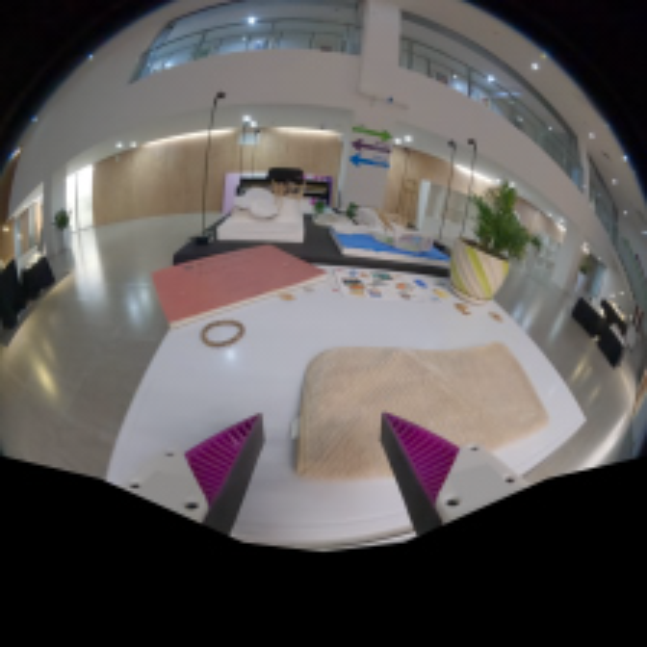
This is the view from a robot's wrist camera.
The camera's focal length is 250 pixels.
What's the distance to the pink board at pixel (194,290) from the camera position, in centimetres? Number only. 47.4
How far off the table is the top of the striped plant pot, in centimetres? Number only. 13.6
